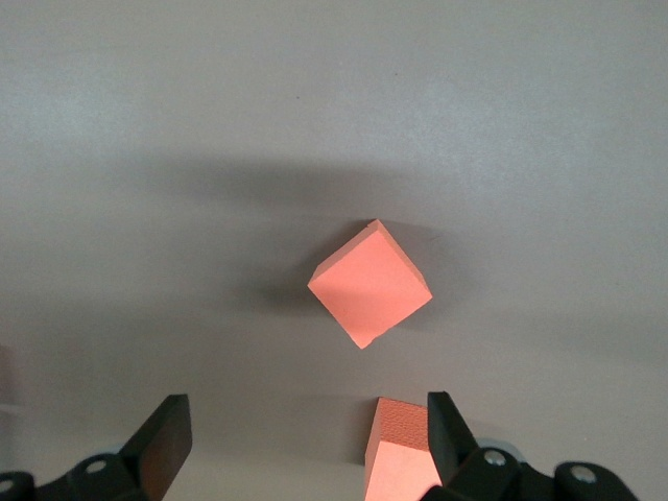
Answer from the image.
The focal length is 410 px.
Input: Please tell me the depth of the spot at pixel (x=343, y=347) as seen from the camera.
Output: Roughly 34.4 centimetres.
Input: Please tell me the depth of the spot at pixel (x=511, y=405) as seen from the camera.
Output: Roughly 34.0 centimetres.
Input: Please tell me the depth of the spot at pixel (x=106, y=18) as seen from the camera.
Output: Roughly 30.5 centimetres.
